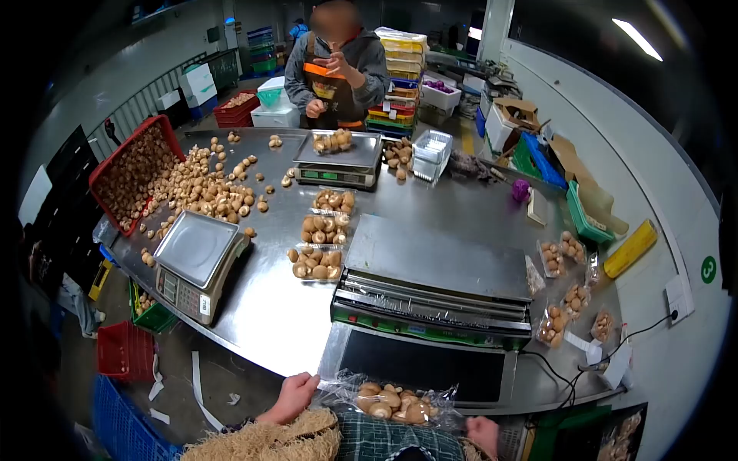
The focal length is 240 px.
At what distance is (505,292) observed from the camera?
52.3 centimetres

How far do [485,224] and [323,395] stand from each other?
795 millimetres

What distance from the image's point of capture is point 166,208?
82.3 centimetres

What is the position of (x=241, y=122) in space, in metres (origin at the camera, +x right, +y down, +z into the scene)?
(-1.509, -1.265, 2.075)

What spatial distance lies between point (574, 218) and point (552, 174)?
30.7 cm

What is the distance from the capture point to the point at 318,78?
873 millimetres

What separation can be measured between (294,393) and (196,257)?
54.4 cm

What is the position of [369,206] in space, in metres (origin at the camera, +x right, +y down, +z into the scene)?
(-0.032, -0.119, 0.917)

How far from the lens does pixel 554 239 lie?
31.91 inches

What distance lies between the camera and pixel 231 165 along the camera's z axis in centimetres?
109.1

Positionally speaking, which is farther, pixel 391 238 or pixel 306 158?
pixel 306 158

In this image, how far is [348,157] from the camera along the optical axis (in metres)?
0.89

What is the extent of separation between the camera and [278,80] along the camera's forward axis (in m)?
1.89

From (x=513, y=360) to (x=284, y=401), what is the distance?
1.752 feet

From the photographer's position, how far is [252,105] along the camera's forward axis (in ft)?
6.68

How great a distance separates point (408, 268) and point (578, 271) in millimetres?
821

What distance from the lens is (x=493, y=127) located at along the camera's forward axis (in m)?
1.93

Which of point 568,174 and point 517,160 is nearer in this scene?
point 568,174

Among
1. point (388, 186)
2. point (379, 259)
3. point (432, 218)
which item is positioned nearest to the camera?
point (379, 259)

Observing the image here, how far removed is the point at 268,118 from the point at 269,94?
284 mm

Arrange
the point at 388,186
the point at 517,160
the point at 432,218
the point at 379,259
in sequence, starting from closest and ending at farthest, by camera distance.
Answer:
the point at 379,259 < the point at 432,218 < the point at 388,186 < the point at 517,160

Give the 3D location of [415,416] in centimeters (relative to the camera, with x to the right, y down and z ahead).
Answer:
(7.0, 33.1, 33.8)
